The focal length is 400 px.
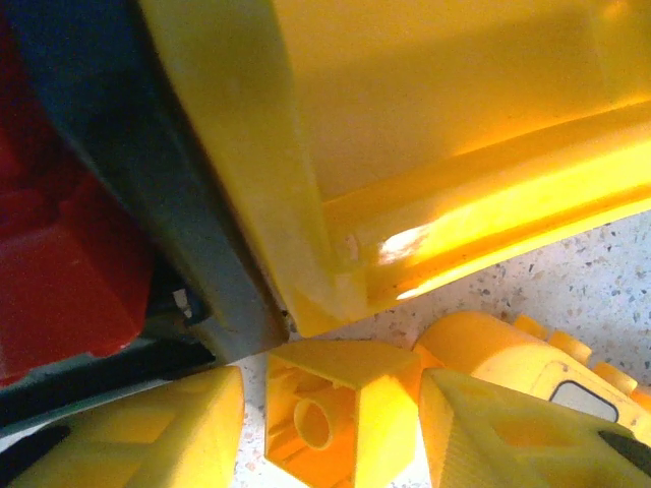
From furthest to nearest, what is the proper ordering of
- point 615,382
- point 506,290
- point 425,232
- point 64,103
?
point 506,290
point 615,382
point 425,232
point 64,103

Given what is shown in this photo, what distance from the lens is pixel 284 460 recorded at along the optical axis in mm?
110

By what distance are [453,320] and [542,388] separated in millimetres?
30

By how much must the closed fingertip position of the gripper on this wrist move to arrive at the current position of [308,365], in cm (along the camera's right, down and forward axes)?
(-0.6, -0.3, 0.7)

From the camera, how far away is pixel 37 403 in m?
0.072

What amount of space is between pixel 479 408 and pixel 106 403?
6.7 centimetres

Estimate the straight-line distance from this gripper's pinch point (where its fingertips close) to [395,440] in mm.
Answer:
23

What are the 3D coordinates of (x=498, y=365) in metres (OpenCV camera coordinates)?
(0.040, 0.028, 0.092)

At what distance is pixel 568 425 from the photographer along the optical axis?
64 millimetres

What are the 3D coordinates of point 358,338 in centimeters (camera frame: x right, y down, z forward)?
(1.0, 2.8, 11.9)

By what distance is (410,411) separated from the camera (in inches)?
4.04

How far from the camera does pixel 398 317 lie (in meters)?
0.120

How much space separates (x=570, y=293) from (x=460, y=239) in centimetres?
7.6

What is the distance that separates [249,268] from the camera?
0.057 meters

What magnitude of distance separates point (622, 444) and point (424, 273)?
0.039 m

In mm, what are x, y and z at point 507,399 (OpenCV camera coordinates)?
(33, 29, 72)

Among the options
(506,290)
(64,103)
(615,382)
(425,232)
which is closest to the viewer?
(64,103)

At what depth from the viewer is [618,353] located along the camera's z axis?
130 mm

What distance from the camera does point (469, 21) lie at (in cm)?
11.0

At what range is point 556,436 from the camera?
63mm

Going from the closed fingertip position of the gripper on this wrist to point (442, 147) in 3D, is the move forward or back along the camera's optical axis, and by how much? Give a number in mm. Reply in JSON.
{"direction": "forward", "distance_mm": 18}

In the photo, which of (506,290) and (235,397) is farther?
(506,290)

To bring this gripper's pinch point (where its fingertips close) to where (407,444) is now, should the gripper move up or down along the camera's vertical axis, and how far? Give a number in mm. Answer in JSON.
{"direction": "down", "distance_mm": 20}

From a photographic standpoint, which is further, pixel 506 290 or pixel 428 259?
pixel 506 290

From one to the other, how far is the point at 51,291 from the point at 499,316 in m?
0.118

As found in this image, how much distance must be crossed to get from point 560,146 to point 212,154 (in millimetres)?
64

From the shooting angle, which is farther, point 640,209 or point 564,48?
point 564,48
